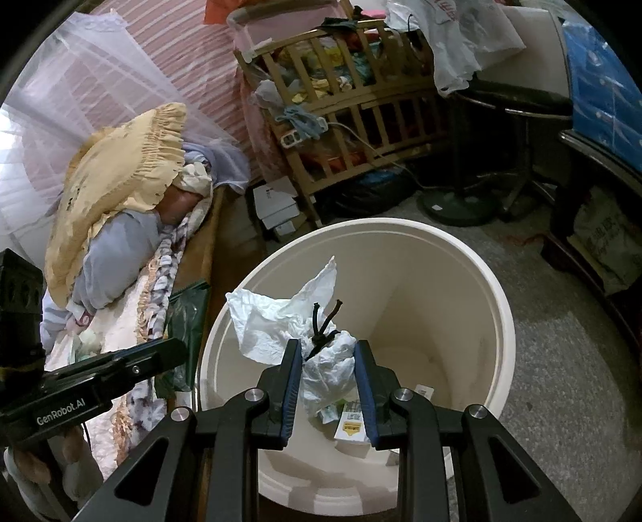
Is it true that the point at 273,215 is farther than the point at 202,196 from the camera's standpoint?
Yes

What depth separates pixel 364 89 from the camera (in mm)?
693

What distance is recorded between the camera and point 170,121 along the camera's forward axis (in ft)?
1.485

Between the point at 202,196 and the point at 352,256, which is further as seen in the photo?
the point at 202,196

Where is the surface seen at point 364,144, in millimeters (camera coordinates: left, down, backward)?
(-164, -549, -855)

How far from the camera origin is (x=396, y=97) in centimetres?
72.8

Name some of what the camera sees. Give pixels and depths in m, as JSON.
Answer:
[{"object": "crumpled white tissue", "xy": [281, 317], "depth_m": 0.132}, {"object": "wrapper", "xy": [187, 309], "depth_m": 0.152}, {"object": "bucket", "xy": [498, 297], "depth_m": 0.146}, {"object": "wooden crib", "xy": [361, 105], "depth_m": 0.737}]

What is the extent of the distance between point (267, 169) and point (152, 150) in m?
1.016

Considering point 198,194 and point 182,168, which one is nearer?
point 182,168

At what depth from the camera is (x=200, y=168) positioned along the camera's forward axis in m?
0.480

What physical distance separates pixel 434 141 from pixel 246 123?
41.22 inches

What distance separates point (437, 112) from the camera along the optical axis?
0.782 metres

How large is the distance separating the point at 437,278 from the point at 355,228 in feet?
0.336

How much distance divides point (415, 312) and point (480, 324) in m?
0.146

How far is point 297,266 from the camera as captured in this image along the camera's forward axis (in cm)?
28.2

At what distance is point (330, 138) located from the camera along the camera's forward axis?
82.3cm

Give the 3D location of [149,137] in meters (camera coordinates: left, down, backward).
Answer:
(0.389, -0.329, -0.376)

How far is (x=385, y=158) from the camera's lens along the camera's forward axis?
0.901 metres
